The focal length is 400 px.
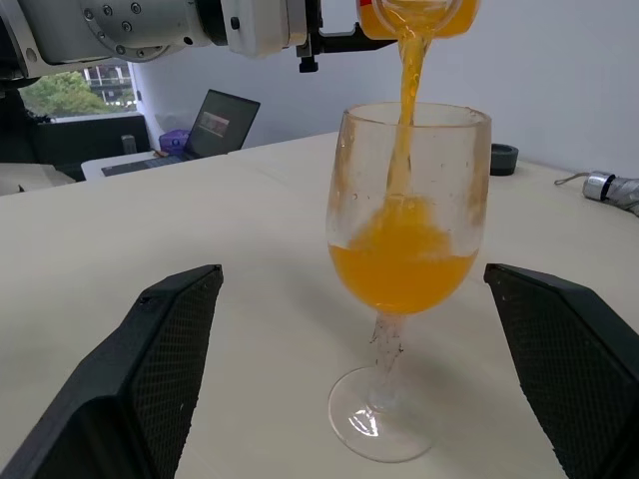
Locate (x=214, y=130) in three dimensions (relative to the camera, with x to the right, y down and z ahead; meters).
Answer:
(-0.279, -0.309, 1.100)

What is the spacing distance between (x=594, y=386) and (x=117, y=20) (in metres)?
0.288

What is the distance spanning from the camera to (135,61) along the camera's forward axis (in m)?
0.255

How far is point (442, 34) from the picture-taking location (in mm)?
186

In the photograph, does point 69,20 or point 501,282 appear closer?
point 501,282

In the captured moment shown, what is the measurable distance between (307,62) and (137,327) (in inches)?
9.13

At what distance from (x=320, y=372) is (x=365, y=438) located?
54 millimetres

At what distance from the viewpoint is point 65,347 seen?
282mm

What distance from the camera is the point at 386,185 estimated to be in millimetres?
160

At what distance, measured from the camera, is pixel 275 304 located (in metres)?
0.323

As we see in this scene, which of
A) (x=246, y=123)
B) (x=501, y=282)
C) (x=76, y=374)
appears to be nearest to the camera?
(x=76, y=374)

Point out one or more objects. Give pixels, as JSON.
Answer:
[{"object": "drink", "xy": [407, 110]}]

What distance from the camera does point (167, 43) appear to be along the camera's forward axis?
9.67 inches

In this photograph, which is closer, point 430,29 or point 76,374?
point 76,374

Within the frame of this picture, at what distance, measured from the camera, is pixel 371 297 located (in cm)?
19.2

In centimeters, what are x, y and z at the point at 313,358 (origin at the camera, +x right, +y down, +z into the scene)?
(-0.1, 8.1, 26.9)

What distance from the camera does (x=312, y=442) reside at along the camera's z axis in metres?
0.215

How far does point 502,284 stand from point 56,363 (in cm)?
29.2
